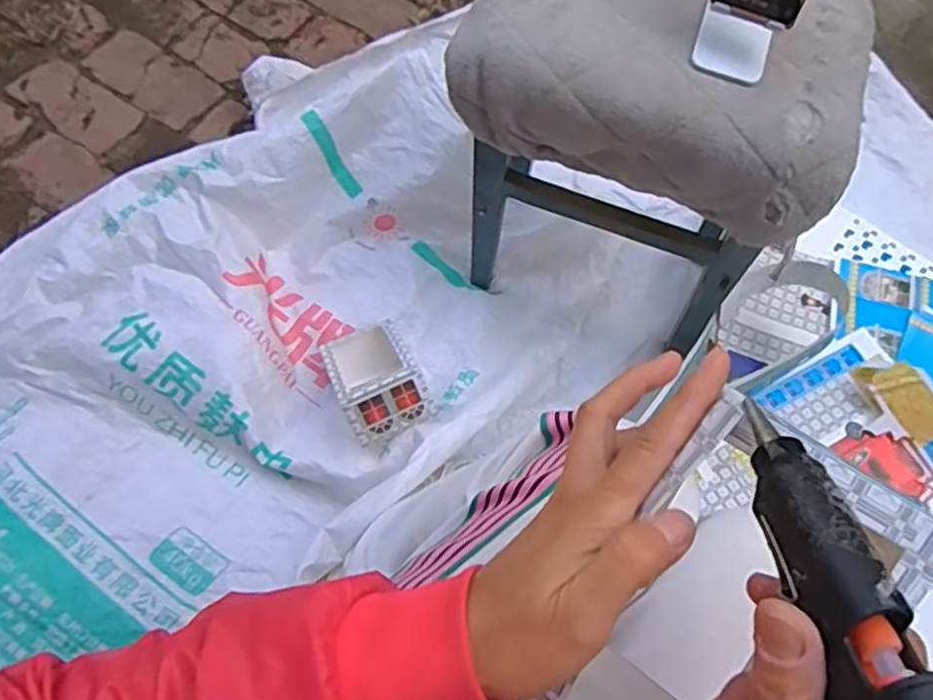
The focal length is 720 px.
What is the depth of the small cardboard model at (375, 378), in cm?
95.2
